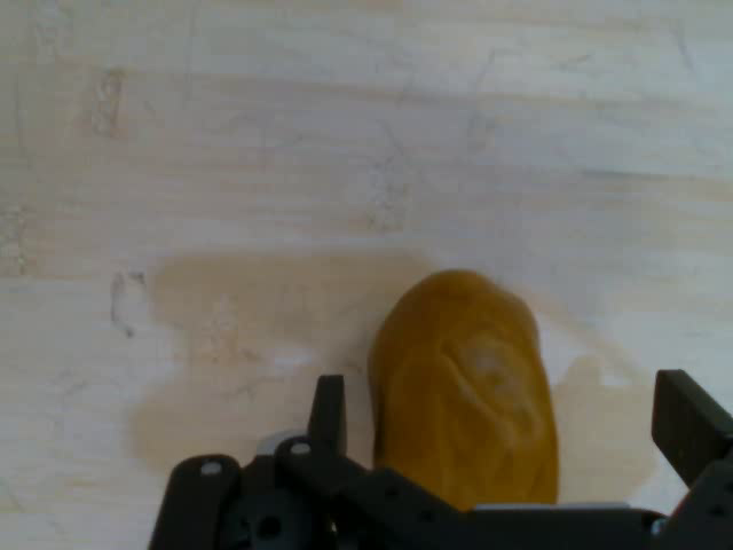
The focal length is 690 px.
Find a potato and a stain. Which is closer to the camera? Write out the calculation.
Potato: pixel (464, 417), depth ≈ 18.6 cm
Stain: pixel (260, 321), depth ≈ 24.0 cm
Compare the depths: 18.6 < 24.0
Closer to the camera: potato
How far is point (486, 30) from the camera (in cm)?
24.4
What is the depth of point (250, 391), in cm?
23.9
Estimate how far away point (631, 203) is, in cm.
24.4
